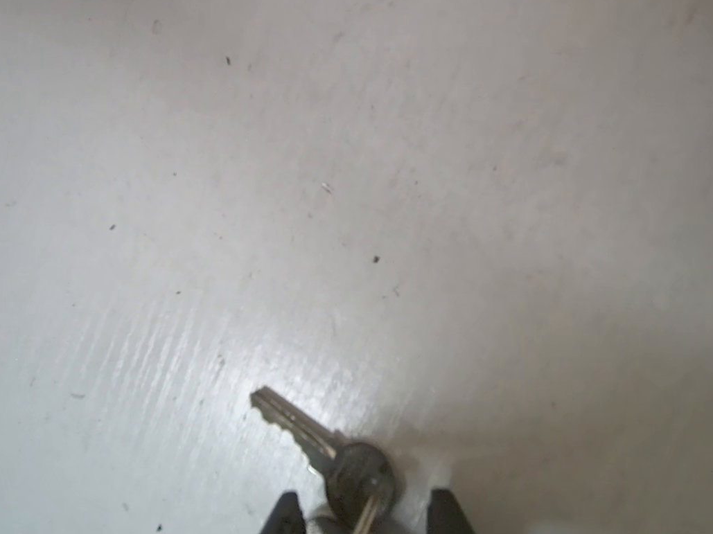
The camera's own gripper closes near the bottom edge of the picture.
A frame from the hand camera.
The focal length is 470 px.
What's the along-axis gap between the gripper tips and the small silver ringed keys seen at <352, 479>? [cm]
1

